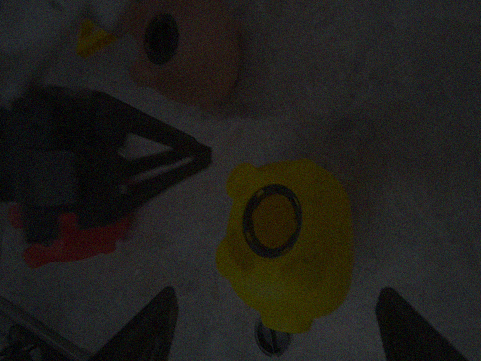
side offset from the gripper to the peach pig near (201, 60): left 7.3 cm
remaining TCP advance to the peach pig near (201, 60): 17.6 cm
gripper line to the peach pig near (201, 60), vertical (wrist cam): up 6.9 cm
